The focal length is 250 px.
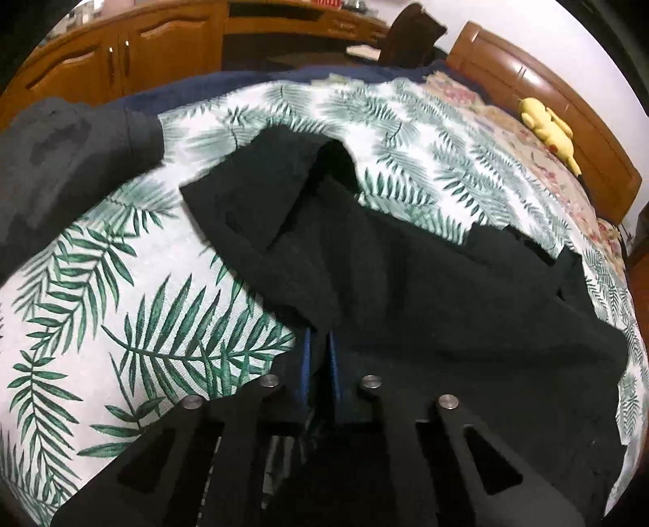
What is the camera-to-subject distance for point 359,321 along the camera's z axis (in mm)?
134

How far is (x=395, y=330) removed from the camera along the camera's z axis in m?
0.134

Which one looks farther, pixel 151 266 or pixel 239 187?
pixel 239 187

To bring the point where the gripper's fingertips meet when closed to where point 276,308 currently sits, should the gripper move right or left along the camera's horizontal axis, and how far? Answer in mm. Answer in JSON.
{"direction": "left", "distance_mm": 24}

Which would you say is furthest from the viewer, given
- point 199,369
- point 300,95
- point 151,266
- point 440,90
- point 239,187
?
point 440,90

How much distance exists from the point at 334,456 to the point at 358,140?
29.5 cm

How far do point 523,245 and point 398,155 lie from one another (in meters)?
0.178

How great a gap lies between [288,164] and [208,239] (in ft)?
0.231

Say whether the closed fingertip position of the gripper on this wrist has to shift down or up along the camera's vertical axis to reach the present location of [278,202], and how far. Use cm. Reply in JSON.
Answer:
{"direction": "up", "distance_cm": 7.7}

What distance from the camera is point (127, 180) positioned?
0.552 feet

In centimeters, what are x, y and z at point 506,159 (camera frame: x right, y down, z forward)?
(45.4, -26.4, 43.1)

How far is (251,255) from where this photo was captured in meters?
0.141

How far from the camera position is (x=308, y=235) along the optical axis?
0.504 feet

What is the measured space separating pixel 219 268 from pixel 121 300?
6.8cm

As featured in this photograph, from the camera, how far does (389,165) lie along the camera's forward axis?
0.813ft

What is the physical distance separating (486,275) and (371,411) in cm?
15.1

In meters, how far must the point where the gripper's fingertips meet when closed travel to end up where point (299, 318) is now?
0.015

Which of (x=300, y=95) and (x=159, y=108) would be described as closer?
(x=159, y=108)

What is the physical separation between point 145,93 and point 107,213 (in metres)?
0.292

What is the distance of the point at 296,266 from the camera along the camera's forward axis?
0.142m

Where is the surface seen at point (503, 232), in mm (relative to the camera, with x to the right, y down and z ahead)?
(189, -37, 202)

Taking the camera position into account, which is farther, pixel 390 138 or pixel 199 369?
pixel 390 138

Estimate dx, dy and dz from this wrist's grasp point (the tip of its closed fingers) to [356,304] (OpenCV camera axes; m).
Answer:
(0.020, -0.017, 0.008)

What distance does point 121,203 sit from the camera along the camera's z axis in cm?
15.5

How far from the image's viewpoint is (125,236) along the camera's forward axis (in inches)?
5.47

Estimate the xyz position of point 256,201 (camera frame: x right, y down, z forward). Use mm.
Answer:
(-38, -42, 149)

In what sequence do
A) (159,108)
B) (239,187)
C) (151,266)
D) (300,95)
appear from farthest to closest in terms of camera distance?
(300,95)
(159,108)
(239,187)
(151,266)
